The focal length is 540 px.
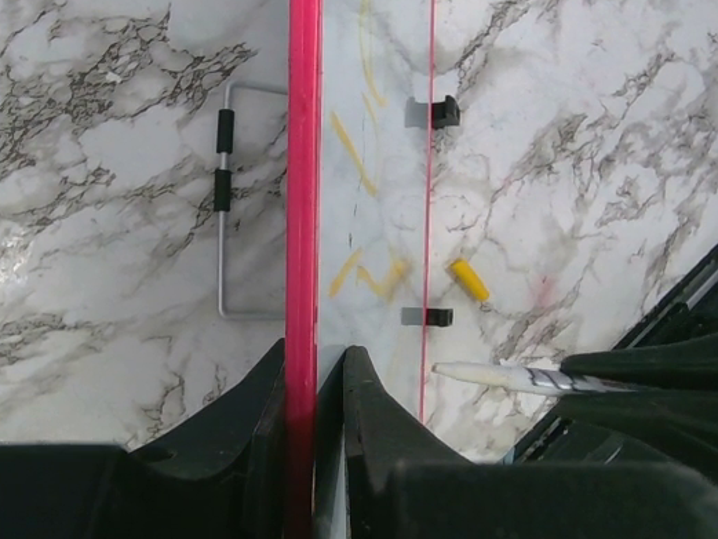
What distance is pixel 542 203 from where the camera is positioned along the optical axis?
477mm

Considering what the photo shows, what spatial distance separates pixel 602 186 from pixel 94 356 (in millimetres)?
452

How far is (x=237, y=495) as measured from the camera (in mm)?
64

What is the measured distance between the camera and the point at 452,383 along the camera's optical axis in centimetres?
43.7

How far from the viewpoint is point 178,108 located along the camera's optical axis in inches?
13.03

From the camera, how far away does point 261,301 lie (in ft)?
1.175

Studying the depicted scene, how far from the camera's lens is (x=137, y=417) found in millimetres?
323

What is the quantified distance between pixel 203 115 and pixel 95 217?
91mm

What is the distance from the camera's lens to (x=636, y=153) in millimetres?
533

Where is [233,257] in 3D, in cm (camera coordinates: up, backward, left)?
(0.8, -34.9, 8.2)

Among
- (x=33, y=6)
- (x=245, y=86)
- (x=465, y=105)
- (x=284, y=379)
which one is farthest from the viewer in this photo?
(x=465, y=105)

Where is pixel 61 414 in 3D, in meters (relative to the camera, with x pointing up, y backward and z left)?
(-0.085, -0.304, 0.174)

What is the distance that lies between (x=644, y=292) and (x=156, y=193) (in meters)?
0.469

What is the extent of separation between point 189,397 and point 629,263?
42.9 centimetres

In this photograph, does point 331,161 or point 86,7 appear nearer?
point 331,161

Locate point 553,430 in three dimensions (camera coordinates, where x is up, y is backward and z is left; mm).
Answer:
(-149, -498, -179)

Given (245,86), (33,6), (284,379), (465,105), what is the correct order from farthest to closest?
1. (465,105)
2. (245,86)
3. (33,6)
4. (284,379)

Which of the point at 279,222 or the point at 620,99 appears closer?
the point at 279,222

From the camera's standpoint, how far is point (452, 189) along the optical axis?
0.432 metres

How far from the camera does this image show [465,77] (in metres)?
0.434

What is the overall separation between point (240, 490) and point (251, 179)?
1.000ft

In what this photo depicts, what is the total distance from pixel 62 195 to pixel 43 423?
0.435 ft

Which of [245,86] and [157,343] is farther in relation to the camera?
[245,86]
